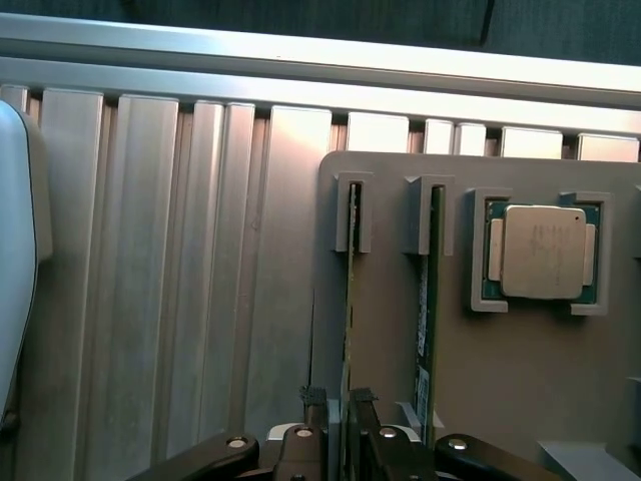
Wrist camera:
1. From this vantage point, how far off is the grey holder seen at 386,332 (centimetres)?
19.5
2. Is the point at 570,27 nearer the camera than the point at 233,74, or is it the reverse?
point at 233,74
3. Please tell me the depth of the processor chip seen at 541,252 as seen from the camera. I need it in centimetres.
18.1
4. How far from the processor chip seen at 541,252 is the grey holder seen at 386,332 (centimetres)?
8.1
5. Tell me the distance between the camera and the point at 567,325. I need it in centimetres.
19.5
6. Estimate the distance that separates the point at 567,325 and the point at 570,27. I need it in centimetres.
119.8
